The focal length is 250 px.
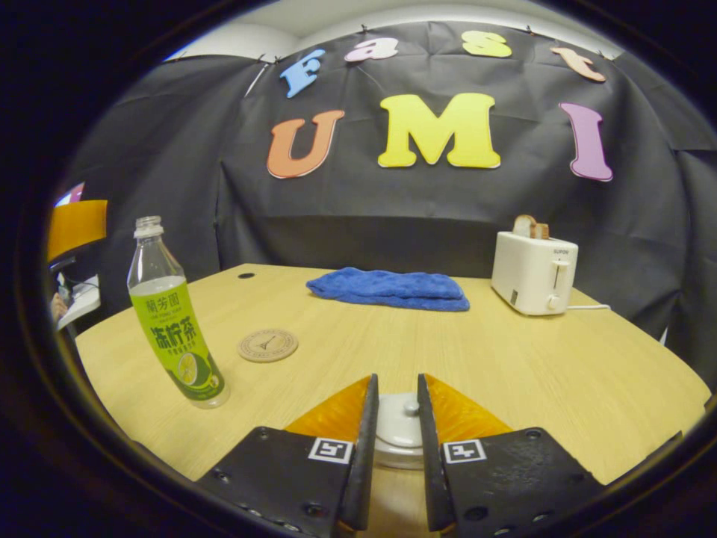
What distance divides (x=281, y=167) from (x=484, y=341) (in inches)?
33.82

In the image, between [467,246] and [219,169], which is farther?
[219,169]

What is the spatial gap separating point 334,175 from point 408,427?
74.6cm

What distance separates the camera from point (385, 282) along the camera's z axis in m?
0.554

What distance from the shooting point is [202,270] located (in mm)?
840

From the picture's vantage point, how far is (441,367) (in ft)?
0.863

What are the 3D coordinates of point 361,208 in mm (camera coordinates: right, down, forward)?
(6, -202, 689)

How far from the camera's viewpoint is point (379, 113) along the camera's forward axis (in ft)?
1.983

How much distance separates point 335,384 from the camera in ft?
0.796

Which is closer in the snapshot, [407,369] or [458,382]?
[458,382]

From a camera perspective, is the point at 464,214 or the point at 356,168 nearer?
the point at 464,214

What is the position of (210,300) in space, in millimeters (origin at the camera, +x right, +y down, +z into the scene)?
(-376, 82, 506)

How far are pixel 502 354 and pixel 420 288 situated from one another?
253mm

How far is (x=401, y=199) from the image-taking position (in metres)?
0.642

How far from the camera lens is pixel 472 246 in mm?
598

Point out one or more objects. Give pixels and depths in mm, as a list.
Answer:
- coaster (267,345): 318 mm
- teapot lid (399,425): 96 mm

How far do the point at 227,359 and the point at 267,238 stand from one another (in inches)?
25.39

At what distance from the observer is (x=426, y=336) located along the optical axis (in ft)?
1.131
